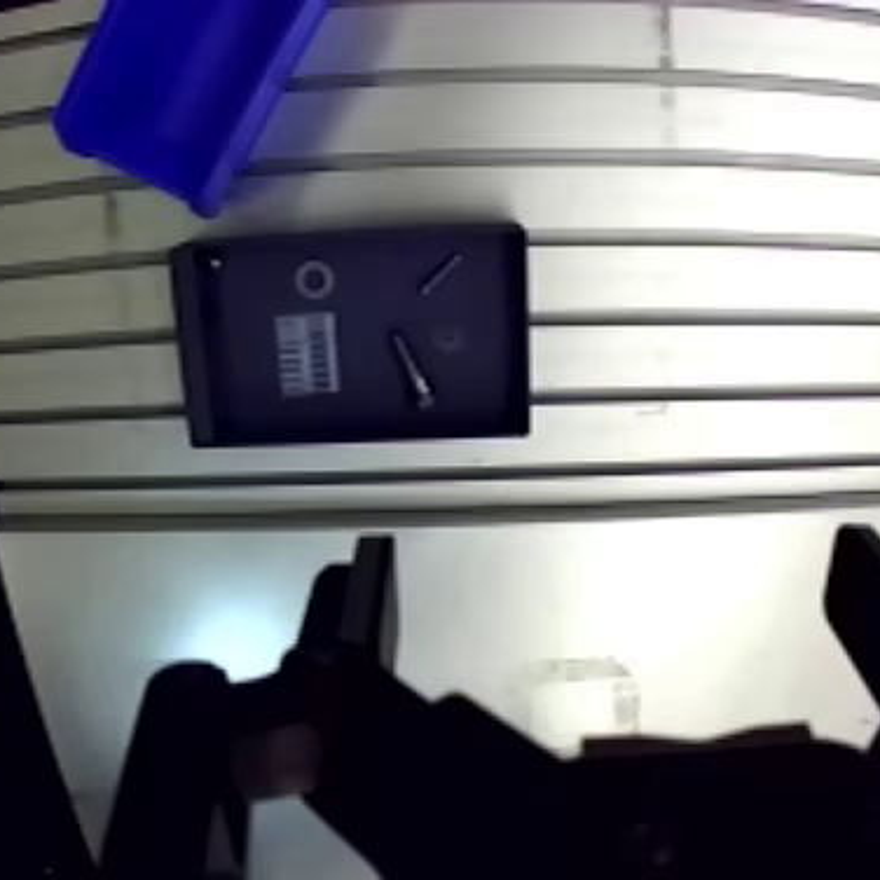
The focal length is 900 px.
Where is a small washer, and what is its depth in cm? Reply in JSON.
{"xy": [314, 272], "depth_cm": 52.8}
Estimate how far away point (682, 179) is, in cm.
51.7
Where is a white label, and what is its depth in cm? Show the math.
Position in the image: (303, 331)
Opposite edges: (304, 313), (310, 395)
Size in the image = sqrt((310 - 304)**2 + (395 - 313)**2) = 82 px
Physical size ~ 5.1 cm
Distance from the camera = focal length * physical size / size in the image = 900 * 5.1 / 82 = 56.0 cm
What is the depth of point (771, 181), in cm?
51.7
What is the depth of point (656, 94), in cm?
49.9
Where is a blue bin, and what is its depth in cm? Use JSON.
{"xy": [188, 59], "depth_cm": 48.7}
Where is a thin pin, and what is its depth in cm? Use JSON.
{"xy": [455, 258], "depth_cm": 52.6}
